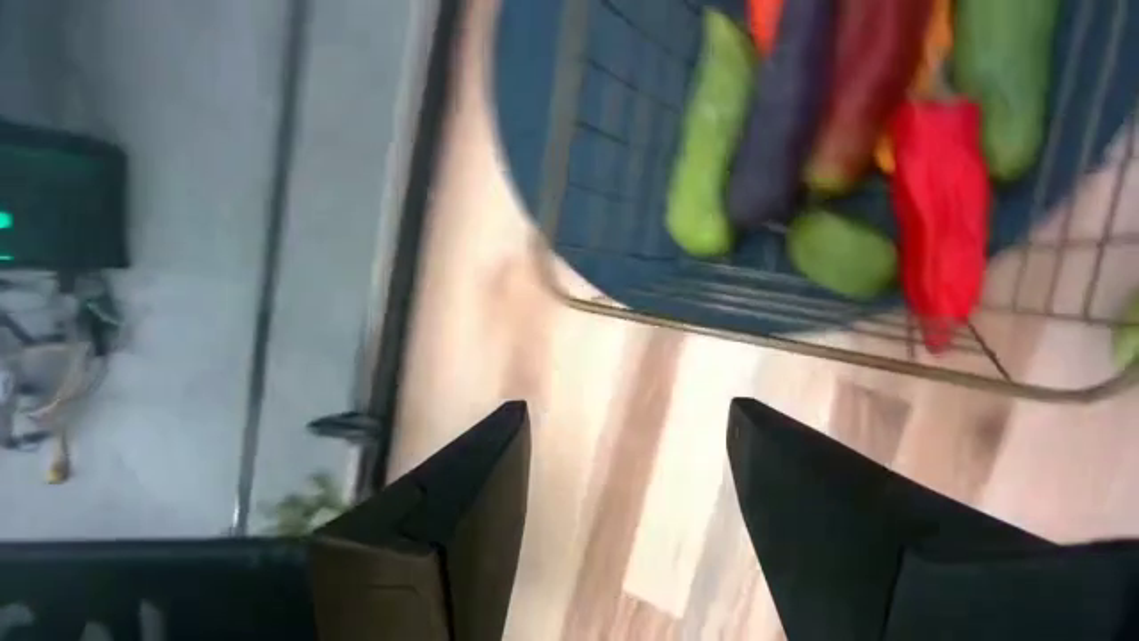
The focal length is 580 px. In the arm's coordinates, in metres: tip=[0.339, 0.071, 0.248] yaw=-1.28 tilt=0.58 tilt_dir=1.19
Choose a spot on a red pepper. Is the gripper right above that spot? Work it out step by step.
Red pepper: pixel (944, 196)
Spot straight below the gripper: (794, 356)
Error right in the picture ~ 0.071 m
Error up in the picture ~ 0.078 m
Picture right, in the arm's axes = (cos(yaw), sin(yaw)) = (cos(-1.28), sin(-1.28)) = (0.287, -0.958)
Picture up, in the arm's axes = (-sin(yaw), cos(yaw)) = (0.958, 0.287)
Move = error right * picture right + error up * picture up = 0.071 * (0.287, -0.958) + 0.078 * (0.958, 0.287) = (0.095, -0.046) m
New position = tip + move = (0.339, 0.071) + (0.095, -0.046) = (0.434, 0.025) m
Length of the move = sqrt(0.095**2 + (-0.046)**2) = 0.106 m
Lined up (within 0.02 m)? 0.106 >= 0.02, so no
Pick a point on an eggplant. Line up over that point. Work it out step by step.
Eggplant: pixel (789, 104)
Spot straight below the gripper: (794, 356)
Error right in the picture ~ 0.007 m
Error up in the picture ~ 0.123 m
Picture right, in the arm's axes = (cos(yaw), sin(yaw)) = (cos(-1.28), sin(-1.28)) = (0.287, -0.958)
Picture up, in the arm's axes = (-sin(yaw), cos(yaw)) = (0.958, 0.287)
Move = error right * picture right + error up * picture up = 0.007 * (0.287, -0.958) + 0.123 * (0.958, 0.287) = (0.120, 0.029) m
New position = tip + move = (0.339, 0.071) + (0.120, 0.029) = (0.459, 0.100) m
Length of the move = sqrt(0.120**2 + 0.029**2) = 0.123 m
Already lined up (within 0.02 m)? 0.123 >= 0.02, so no
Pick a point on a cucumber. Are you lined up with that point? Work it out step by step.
Cucumber: pixel (1006, 27)
Spot straight below the gripper: (794, 356)
Error right in the picture ~ 0.095 m
Error up in the picture ~ 0.151 m
Picture right, in the arm's axes = (cos(yaw), sin(yaw)) = (cos(-1.28), sin(-1.28)) = (0.287, -0.958)
Picture up, in the arm's axes = (-sin(yaw), cos(yaw)) = (0.958, 0.287)
Move = error right * picture right + error up * picture up = 0.095 * (0.287, -0.958) + 0.151 * (0.958, 0.287) = (0.172, -0.048) m
New position = tip + move = (0.339, 0.071) + (0.172, -0.048) = (0.511, 0.023) m
Length of the move = sqrt(0.172**2 + (-0.048)**2) = 0.179 m
Lined up (within 0.02 m)? 0.179 >= 0.02, so no
